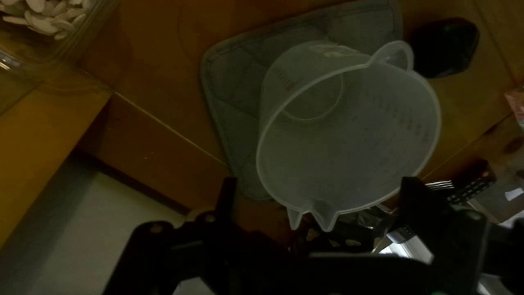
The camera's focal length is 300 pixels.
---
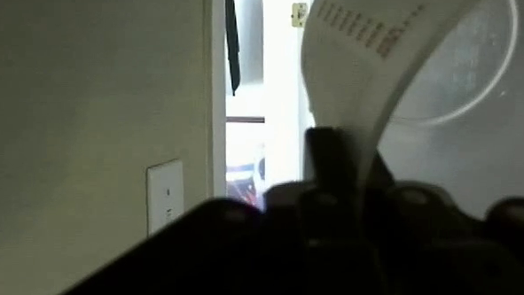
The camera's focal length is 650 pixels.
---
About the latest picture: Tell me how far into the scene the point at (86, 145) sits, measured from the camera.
0.522 meters.

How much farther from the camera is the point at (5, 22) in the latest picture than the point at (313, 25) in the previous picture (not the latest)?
0.138 meters.

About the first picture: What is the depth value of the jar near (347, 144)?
0.303 meters.

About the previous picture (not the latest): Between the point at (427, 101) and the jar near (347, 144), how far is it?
0.100 meters.

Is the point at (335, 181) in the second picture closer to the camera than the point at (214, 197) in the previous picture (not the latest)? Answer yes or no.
Yes.

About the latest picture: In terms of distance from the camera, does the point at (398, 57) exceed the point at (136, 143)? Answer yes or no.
No.

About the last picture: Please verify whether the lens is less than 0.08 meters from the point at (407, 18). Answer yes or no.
No.

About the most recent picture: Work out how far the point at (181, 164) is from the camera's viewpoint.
0.669 meters.

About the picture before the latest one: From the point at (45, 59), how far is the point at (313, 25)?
0.238 meters.

